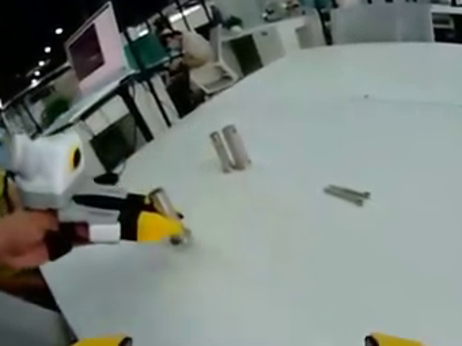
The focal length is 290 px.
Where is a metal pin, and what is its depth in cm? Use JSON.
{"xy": [231, 136], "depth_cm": 38.8}
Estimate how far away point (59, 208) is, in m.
0.248
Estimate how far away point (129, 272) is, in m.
0.326
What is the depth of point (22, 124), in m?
3.848
